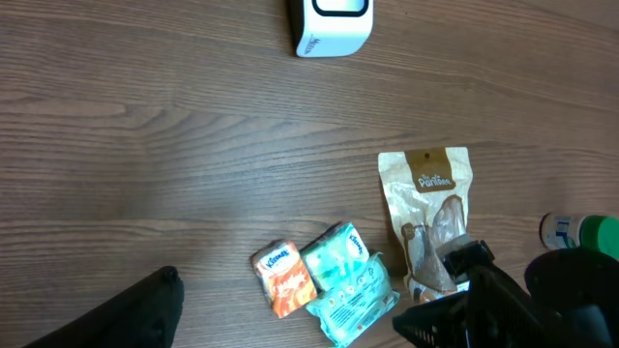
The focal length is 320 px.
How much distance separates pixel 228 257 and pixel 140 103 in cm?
19.8

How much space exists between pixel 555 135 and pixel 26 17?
0.790 metres

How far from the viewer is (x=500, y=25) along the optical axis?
547mm

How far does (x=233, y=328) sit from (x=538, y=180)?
55.5cm

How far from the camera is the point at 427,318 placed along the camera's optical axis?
1.058 ft

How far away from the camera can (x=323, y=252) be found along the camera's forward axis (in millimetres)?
375

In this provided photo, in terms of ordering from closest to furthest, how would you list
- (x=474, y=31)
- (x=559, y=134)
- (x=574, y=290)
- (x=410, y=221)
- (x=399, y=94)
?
(x=574, y=290), (x=410, y=221), (x=399, y=94), (x=474, y=31), (x=559, y=134)

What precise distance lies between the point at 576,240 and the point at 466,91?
0.966ft

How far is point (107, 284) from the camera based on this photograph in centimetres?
32.1

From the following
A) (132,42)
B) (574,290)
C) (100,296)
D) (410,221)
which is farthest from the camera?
(410,221)

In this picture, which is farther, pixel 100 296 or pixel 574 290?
pixel 100 296

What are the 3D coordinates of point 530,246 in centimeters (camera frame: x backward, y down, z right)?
(-53.5, 12.4, 37.7)

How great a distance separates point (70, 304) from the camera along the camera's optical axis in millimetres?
309

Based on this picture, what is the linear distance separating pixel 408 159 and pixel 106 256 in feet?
1.283

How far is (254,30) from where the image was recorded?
15.52 inches

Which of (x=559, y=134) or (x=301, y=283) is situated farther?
(x=559, y=134)

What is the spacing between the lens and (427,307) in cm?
33.9

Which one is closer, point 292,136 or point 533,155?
point 292,136

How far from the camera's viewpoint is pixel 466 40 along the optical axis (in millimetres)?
518

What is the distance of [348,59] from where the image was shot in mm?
438

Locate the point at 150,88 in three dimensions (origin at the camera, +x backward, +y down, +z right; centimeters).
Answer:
(-34.8, -9.7, -17.9)

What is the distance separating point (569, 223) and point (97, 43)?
712 millimetres

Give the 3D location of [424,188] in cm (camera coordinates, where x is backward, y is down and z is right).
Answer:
(-44.2, 1.8, 15.9)
